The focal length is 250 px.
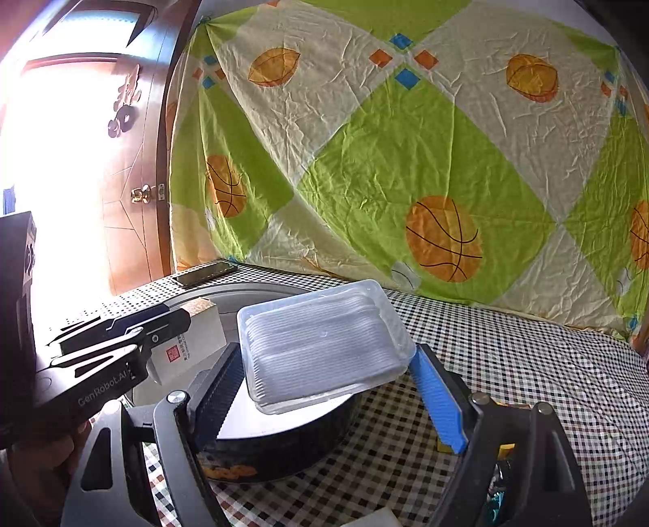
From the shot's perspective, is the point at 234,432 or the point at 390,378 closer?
the point at 390,378

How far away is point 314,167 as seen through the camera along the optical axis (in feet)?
1.520

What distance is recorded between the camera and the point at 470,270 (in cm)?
41.4

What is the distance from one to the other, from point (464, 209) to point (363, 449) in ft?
1.311

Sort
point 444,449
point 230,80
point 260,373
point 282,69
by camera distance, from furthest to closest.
point 230,80, point 282,69, point 444,449, point 260,373

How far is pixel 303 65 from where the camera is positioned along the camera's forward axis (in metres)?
0.388

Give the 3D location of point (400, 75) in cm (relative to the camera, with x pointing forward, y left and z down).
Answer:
(33.6, -13.7, -38.3)

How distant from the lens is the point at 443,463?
15.6cm

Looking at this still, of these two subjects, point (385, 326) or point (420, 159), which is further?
point (420, 159)

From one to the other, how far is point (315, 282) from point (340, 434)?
1.274 ft

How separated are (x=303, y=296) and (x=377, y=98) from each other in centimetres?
43.4

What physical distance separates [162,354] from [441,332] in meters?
0.376

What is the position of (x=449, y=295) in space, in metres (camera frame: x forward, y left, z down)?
(0.460, -0.246, 0.032)

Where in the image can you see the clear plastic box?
(324, 345)

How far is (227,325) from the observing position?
0.342 meters

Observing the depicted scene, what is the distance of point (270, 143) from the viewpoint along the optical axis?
0.484m

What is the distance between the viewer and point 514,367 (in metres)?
0.270

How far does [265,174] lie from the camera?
1.711 ft
